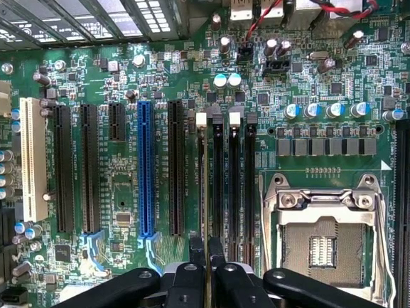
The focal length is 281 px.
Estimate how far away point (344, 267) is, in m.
0.18
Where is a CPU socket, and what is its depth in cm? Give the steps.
Location: (320, 242)
Edge pixels: (263, 239), (386, 239)
Size in pixels = 386 − 263 = 123 px
Real size ≈ 7.5 cm
Depth = focal length × real size ÷ size in pixels = 281 × 7.5 ÷ 123 = 17.1 cm
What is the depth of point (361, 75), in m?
0.17
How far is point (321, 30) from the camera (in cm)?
16.7
